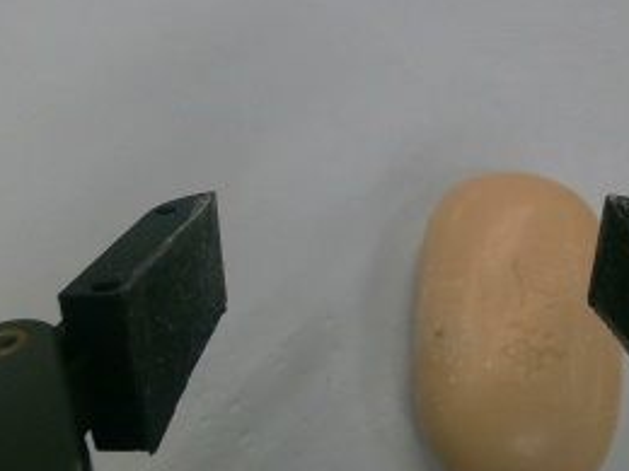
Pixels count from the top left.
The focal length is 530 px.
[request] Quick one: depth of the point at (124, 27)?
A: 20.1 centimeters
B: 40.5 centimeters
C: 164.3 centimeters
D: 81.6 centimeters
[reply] A
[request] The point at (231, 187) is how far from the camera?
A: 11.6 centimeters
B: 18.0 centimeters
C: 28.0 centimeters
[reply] B
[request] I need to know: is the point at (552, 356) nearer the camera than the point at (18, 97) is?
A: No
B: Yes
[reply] B
